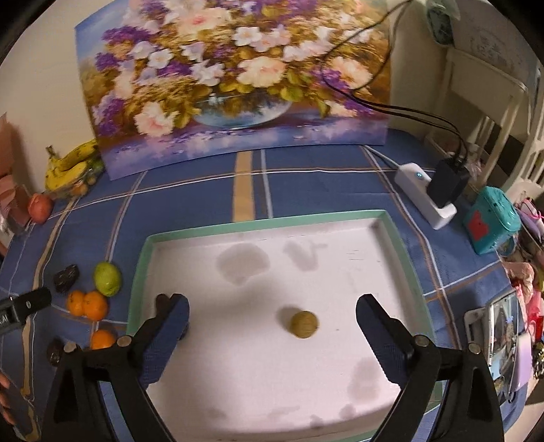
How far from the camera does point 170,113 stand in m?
0.311

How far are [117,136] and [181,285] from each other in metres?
0.326

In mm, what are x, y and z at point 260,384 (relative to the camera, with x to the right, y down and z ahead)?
(-10, 144, 151)

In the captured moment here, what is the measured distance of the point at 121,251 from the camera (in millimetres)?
248

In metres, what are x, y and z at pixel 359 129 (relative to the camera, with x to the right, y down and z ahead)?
(0.164, -0.176, 0.358)

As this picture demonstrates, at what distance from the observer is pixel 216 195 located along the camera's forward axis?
0.297 meters

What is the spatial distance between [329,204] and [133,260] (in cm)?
27.3

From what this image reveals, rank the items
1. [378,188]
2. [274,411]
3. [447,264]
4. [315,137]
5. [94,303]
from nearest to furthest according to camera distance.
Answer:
[274,411] < [94,303] < [447,264] < [378,188] < [315,137]

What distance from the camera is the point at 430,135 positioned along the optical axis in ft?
1.378

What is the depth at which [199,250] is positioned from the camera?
24.3cm

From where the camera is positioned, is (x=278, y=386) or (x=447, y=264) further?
(x=447, y=264)

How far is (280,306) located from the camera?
7.82 inches

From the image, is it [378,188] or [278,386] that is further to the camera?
[378,188]

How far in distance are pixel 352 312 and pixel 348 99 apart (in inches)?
13.44

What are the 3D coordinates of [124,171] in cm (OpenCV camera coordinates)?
(-30.3, -10.7, 36.2)

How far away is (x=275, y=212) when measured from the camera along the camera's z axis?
0.880 feet

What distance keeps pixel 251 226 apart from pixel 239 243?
26 mm

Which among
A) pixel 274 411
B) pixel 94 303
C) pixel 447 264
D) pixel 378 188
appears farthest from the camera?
pixel 378 188

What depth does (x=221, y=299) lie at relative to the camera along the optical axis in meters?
0.205

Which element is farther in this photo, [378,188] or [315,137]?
[315,137]

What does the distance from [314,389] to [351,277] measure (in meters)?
0.122

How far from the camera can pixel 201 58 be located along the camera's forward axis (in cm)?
26.0

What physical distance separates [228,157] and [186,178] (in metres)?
0.083
